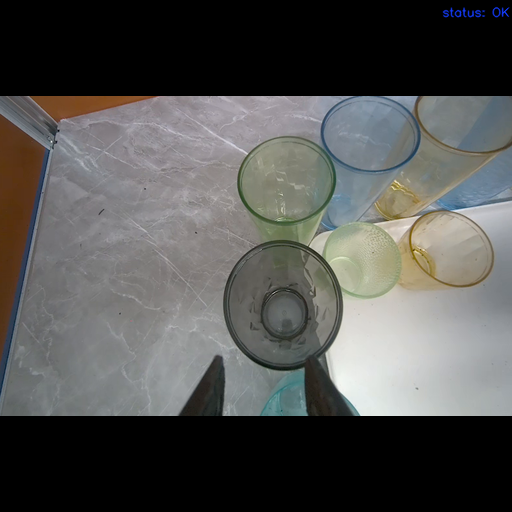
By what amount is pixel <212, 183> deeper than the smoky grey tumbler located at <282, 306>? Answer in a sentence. My estimate is 79 mm.
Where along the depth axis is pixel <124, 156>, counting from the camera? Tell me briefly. About 403 mm.
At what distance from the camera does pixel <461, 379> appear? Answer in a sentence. The depth is 237 mm.
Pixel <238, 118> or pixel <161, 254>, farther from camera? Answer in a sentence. Pixel <238, 118> is the farther one.
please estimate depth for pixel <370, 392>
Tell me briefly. Approximately 246 mm.
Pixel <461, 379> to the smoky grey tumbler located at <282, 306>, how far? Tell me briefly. Roughly 208 mm in a straight line.
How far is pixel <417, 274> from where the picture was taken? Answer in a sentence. It's roughly 208 mm from the lens.
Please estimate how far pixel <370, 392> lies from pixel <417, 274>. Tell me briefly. Roughly 135 mm in a straight line.
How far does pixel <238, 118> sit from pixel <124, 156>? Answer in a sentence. That's roughly 218 mm.
